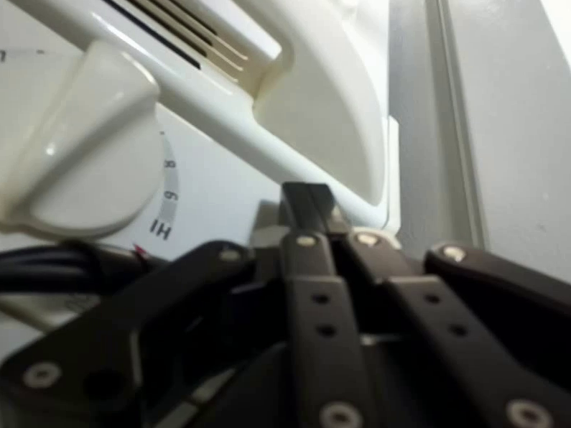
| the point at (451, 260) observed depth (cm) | 13 |
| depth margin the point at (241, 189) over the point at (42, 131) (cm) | 5 |
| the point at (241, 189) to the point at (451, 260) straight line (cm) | 7 |
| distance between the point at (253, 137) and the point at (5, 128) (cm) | 8 |
